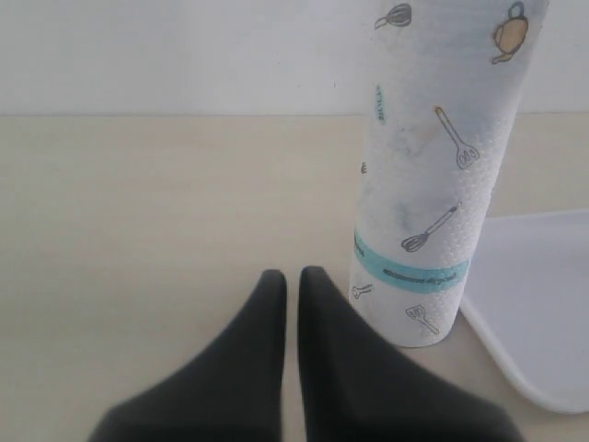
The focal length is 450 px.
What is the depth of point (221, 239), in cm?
42.4
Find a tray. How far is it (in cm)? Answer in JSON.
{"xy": [543, 304], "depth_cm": 36.1}
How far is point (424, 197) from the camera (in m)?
0.258
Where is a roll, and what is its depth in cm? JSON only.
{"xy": [433, 166], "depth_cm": 24.5}
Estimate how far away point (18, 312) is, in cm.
34.4
